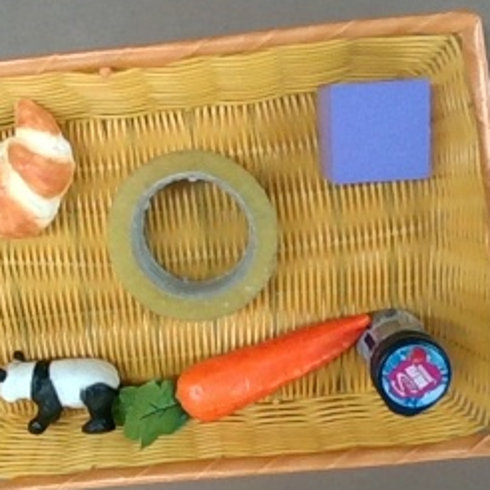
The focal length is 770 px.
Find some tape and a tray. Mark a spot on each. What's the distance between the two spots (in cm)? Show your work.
Tape: at (124, 240), depth ≈ 49.8 cm
Tray: at (214, 469), depth ≈ 50.7 cm
Difference in the image plane ≈ 16.1 cm
Depth difference = 50.7 - 49.8 = 0.9 cm
Total distance = sqrt(difference in the image plane^2 + depth difference^2) = sqrt(16.1^2 + 0.9^2) = 16.1 cm
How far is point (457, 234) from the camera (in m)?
0.512
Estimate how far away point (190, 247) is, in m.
0.548
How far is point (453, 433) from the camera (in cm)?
51.2
